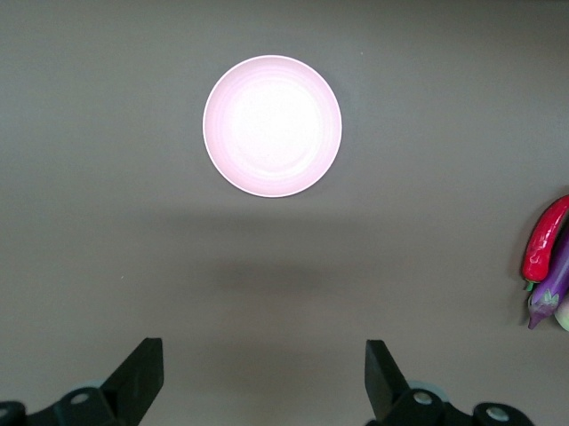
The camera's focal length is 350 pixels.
(1) How far away does the eggplant located at (549, 292) sit from the point where this was shot? Measure in centimetres. Leave out the unit.
Solution: 53.6
(2) what is distance between the red chili pepper located at (542, 240) and the pink plate located at (273, 117)
Measure in centimetres. Leave out the unit.
Solution: 45.8
(3) How much is the width of the pink plate? Measure in centimetres. Leave out the unit.
Solution: 19.7
